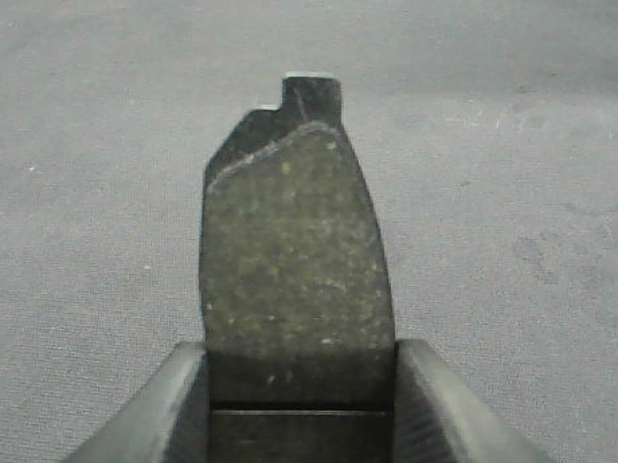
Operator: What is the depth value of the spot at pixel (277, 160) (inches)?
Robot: 4 inches
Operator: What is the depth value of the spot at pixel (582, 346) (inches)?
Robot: 16 inches
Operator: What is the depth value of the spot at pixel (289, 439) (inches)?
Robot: 5 inches
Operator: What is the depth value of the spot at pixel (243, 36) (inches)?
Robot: 29 inches
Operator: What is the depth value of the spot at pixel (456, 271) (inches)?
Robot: 18 inches
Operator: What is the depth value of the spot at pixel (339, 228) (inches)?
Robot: 5 inches
